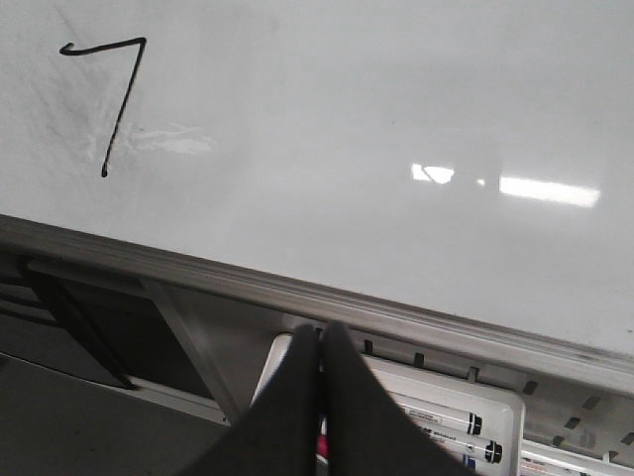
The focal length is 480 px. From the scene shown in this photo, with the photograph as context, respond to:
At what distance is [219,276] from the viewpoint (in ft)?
0.92

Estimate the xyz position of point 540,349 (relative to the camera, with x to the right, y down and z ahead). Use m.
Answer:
(0.105, 0.058, 0.234)

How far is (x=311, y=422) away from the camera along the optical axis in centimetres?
7.4

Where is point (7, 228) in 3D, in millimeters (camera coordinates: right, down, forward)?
(-207, 0, 323)

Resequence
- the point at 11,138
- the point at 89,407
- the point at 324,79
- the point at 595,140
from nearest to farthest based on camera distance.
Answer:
the point at 595,140, the point at 324,79, the point at 11,138, the point at 89,407

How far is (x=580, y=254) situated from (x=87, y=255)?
0.28m

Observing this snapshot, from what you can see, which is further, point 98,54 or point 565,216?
point 98,54

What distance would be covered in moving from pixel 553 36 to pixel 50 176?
29.2cm

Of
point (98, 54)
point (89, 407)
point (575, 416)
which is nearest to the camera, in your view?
point (98, 54)

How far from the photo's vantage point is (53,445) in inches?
42.38

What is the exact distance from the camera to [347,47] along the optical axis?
0.24m

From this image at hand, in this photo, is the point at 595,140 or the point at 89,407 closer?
the point at 595,140

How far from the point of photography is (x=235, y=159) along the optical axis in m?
0.27

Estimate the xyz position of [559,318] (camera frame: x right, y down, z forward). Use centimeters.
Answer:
(11.3, 4.3, 23.2)

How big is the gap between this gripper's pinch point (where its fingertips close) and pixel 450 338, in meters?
0.14

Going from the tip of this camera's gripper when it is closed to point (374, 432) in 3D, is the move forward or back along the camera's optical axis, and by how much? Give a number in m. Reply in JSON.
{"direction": "back", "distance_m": 0.047}

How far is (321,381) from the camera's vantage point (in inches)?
3.44

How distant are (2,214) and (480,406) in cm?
36.0

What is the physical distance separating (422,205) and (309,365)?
6.48 inches

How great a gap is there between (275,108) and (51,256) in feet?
0.58

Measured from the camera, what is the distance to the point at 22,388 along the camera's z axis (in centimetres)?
117.5

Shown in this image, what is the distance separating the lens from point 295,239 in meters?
0.27

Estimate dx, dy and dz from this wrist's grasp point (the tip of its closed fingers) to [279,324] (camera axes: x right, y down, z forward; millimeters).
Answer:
(-34, 47, 279)

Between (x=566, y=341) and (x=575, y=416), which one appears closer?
(x=566, y=341)

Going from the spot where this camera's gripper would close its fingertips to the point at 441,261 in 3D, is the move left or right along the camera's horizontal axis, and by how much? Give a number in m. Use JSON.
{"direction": "right", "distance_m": 0.060}

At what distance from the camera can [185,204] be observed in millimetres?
282

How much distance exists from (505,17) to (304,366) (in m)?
0.19
